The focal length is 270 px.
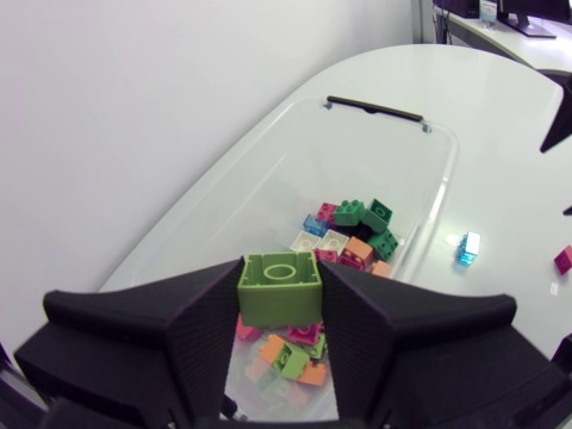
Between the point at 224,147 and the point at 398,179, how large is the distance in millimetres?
392

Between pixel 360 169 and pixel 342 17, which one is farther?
pixel 342 17

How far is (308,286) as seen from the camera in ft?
0.32

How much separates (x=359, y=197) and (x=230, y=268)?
0.29 m

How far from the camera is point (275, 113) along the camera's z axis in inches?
23.59

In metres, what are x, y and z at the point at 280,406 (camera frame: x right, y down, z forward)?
(-0.005, 0.230, 0.263)

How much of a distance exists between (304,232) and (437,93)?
1.524 ft

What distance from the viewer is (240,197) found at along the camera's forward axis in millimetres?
266

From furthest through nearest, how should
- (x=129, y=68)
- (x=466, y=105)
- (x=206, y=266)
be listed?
(x=466, y=105), (x=129, y=68), (x=206, y=266)

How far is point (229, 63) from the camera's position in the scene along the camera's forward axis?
18.72 inches

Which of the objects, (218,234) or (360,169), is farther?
(360,169)

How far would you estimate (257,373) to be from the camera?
0.29m

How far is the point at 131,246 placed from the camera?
46.9 cm

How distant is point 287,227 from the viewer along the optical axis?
0.34 m

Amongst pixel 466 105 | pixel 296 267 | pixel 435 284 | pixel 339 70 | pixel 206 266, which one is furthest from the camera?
pixel 339 70

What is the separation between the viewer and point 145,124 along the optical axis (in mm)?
401

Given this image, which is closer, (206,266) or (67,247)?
(206,266)

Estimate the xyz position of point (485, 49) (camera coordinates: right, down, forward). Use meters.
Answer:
(0.901, -0.707, 0.784)

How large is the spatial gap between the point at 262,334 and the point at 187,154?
0.36 metres

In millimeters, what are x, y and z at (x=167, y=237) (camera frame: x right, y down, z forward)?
(-102, 21, 217)

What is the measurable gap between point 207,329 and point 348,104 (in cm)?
25.4

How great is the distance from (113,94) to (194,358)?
43.5cm

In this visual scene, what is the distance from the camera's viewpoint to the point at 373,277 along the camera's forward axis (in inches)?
3.04
